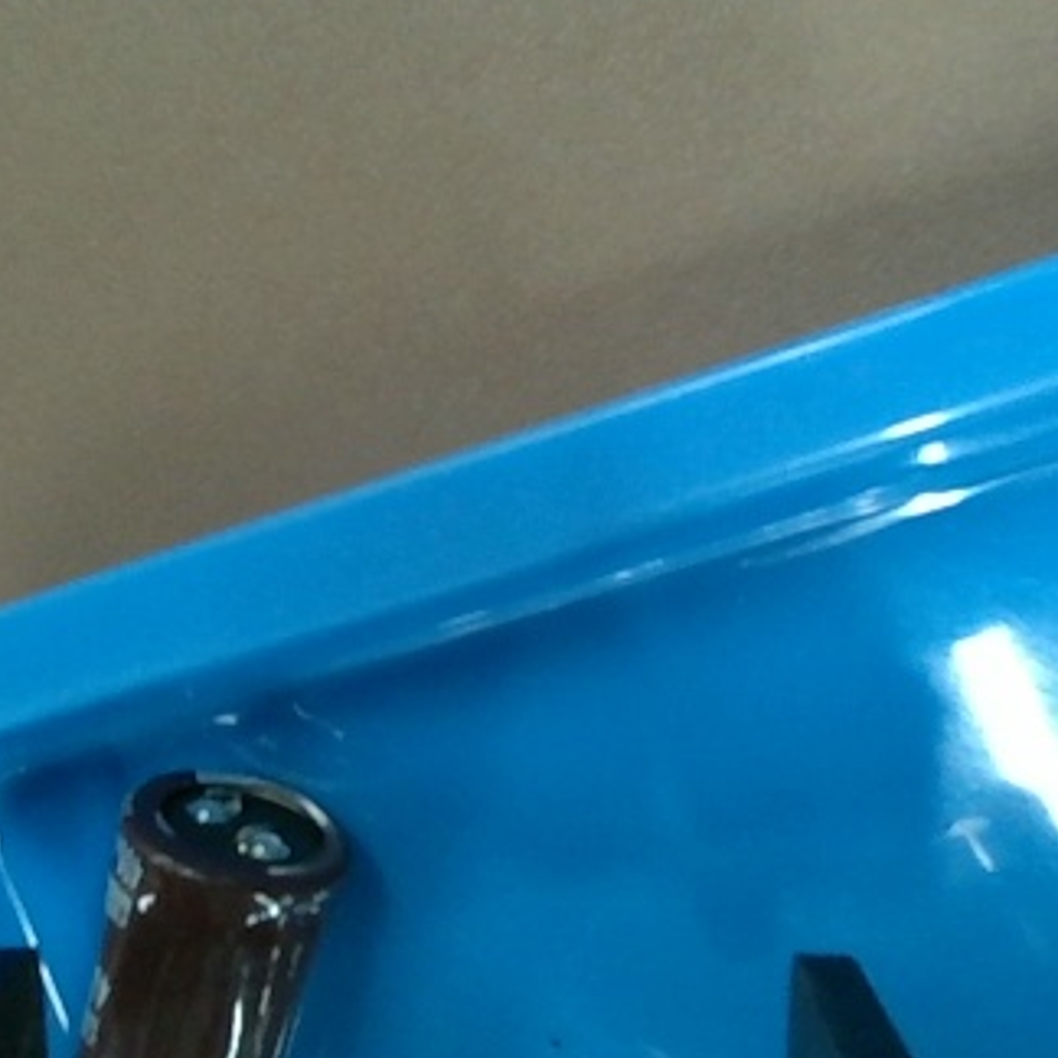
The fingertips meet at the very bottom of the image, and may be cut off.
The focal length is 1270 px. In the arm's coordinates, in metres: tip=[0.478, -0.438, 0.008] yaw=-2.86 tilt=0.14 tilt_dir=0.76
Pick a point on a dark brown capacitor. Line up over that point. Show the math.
Dark brown capacitor: pixel (184, 1023)
Where the gripper would land: (433, 980)
Gap right in the image: about -0.026 m
Gap up in the image: about 0.008 m (measured in the arm's xy plane; from this camera angle, the point appears below the landing spot)
Image right, in the arm's axes = (cos(yaw), sin(yaw)) = (cos(-2.86), sin(-2.86)) = (-0.961, -0.278)
Image up, in the arm's axes = (-sin(yaw), cos(yaw)) = (0.278, -0.961)
Move = gap right * image right + gap up * image up = -0.026 * (-0.961, -0.278) + 0.008 * (0.278, -0.961) = (0.027, 0.000) m
Target = tip + move = (0.478, -0.438) + (0.027, 0.000) = (0.505, -0.438) m
Distance to move = sqrt(0.027^2 + 0.000^2) = 0.027 m
Lined up already (within 0.02 m)? 0.027 >= 0.02, so no
